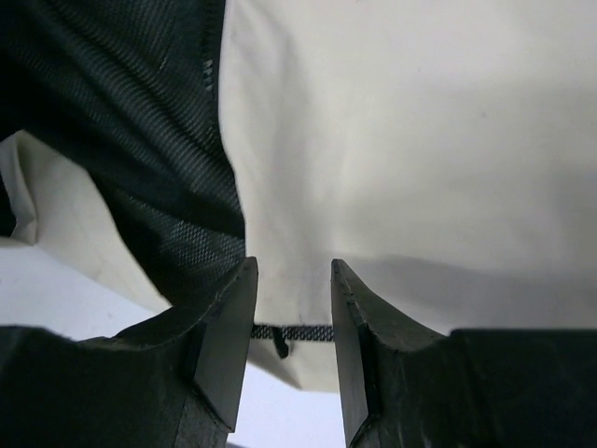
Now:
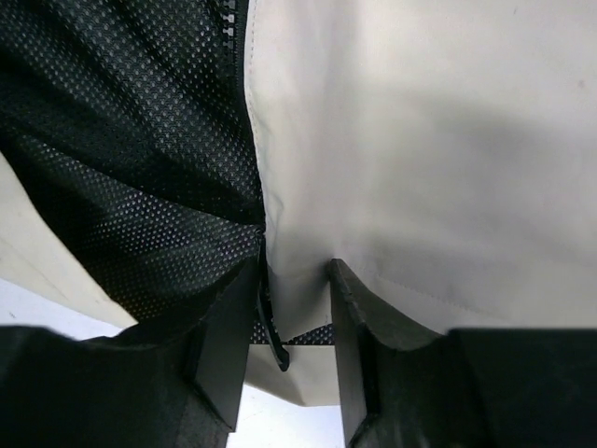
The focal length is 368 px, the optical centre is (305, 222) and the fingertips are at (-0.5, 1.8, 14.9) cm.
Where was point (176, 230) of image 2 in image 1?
[208, 248]
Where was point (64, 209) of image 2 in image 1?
[143, 235]
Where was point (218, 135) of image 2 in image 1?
[220, 176]
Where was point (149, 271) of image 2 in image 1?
[191, 279]
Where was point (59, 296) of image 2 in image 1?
[135, 297]
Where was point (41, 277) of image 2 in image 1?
[124, 284]
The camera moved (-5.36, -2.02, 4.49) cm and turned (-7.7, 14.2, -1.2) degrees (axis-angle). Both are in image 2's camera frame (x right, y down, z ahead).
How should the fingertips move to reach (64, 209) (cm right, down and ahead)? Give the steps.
Match in image 1: (143, 235)
Lens distortion: small
Corrected for the turn = (143, 235) rotated by (7.7, -14.2, 1.2) degrees = (17, 178)
Parallax in x = 17 − 64 = -47 px
Pixels from centre = 17 − 305 = -288 px
Depth = (focal length × move right − pixels from centre × move ahead) / parallax = (368 × (-5.36) − (-288) × 4.49) / (-47) = (-1972.48 − (-1293.12)) / (-47) = -679.36 / (-47) = 14.5 cm
Right of the camera = (x − centre x) × depth / focal length = (64 − 305) × 14.5 / 368 = -9.5 cm
Down from the camera = (y − centre y) × depth / focal length = (209 − 222) × 14.5 / 368 = -0.5 cm
From the fingertips = (right, down, depth) − fingertips = (-9.5, -0.5, 14.5) − (-0.5, 1.8, 14.9) = (-9.0, -2.3, -0.4) cm
If I closed now, would that point be between the fingertips? no
